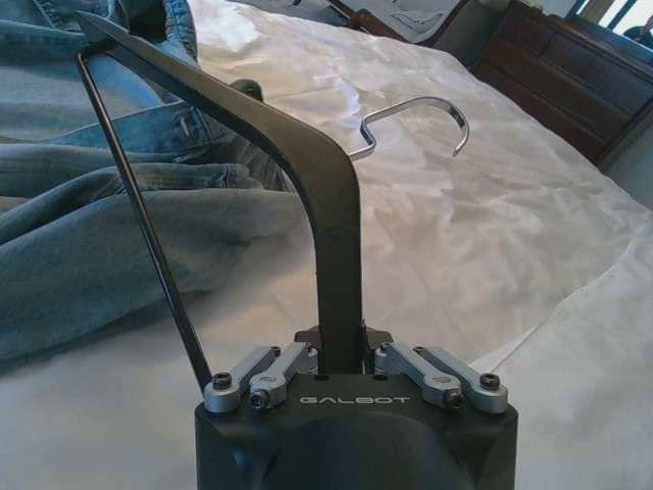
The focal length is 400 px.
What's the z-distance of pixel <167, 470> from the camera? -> approximately 257 mm
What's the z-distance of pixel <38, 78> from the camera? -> approximately 562 mm
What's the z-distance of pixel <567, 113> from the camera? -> approximately 2663 mm
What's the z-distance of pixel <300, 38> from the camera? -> approximately 1095 mm
